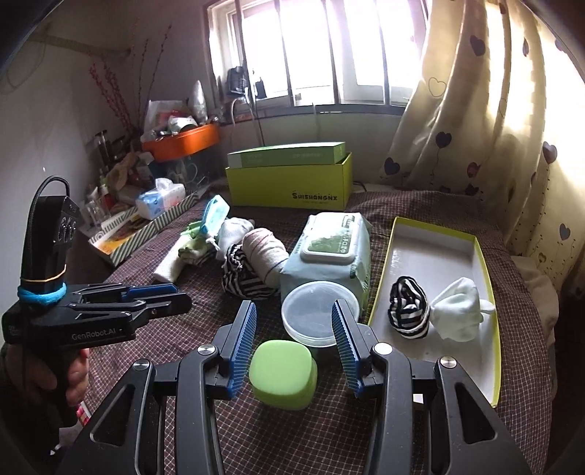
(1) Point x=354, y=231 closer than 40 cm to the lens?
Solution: yes
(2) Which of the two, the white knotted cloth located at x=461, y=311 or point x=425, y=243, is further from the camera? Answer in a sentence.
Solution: Point x=425, y=243 is farther.
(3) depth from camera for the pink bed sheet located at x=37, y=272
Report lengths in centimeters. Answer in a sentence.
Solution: I'd need a view that shows the pink bed sheet, and this one doesn't.
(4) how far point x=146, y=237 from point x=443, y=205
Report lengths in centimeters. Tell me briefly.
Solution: About 67.6 cm.
